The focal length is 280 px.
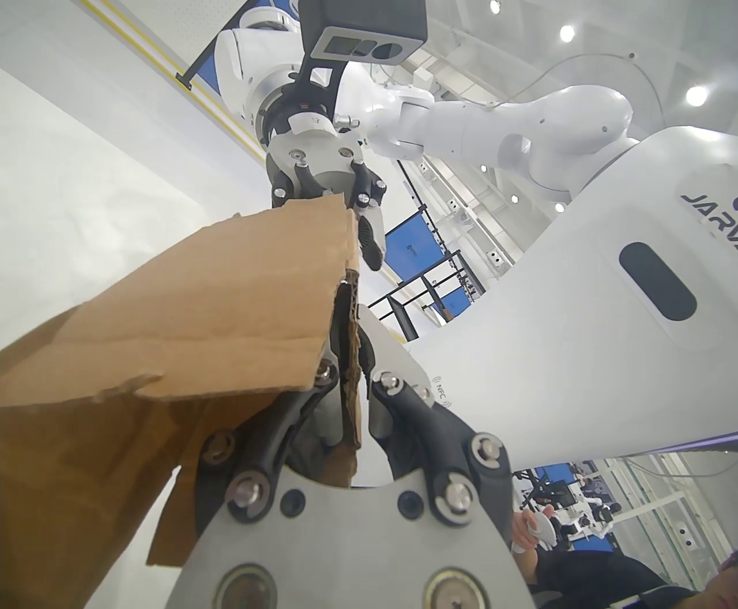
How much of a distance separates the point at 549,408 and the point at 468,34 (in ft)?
22.634

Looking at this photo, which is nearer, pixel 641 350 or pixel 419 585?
pixel 419 585

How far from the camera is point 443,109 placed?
0.416 m

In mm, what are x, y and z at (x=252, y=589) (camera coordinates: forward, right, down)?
(45, -18, 49)

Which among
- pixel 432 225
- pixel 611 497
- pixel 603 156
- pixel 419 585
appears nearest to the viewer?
pixel 419 585

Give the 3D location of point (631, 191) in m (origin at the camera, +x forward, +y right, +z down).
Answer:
(0.213, 0.233, -0.099)

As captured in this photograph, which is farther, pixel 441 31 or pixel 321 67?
pixel 441 31

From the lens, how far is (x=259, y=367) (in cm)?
5.9

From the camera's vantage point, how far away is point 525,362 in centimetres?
28.0

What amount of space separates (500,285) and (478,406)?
15.2cm

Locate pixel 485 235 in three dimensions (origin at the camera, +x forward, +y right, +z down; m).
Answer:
(5.291, 2.581, -1.443)

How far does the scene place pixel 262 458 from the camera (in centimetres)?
6.4

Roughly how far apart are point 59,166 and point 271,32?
310mm

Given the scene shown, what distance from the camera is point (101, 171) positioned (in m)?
0.366

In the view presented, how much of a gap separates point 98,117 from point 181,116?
0.739 meters

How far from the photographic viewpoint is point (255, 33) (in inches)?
9.40

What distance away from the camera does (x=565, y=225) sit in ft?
0.876

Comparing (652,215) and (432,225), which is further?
(432,225)

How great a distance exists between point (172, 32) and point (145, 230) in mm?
2598

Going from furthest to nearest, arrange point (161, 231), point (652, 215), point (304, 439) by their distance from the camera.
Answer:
1. point (161, 231)
2. point (652, 215)
3. point (304, 439)

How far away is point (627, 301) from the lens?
0.697 ft

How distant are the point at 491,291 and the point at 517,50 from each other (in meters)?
6.184

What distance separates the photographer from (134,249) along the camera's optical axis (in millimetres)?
353
